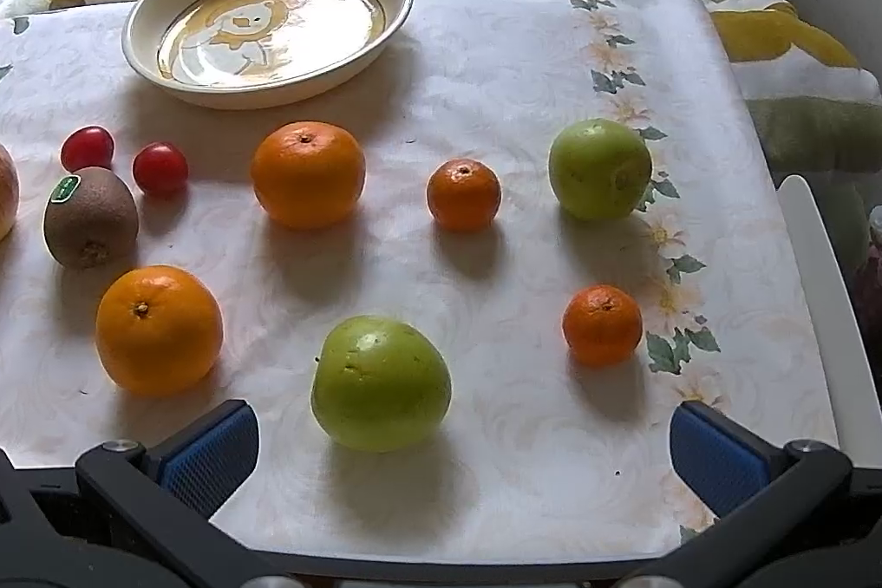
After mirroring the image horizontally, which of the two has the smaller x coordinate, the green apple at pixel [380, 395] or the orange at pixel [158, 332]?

The green apple

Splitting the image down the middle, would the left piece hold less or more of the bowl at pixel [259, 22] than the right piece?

More

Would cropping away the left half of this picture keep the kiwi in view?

No

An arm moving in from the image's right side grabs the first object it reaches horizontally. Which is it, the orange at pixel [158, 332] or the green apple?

The green apple

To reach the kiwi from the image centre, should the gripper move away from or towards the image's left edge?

Towards

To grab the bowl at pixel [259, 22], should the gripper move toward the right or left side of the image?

Left

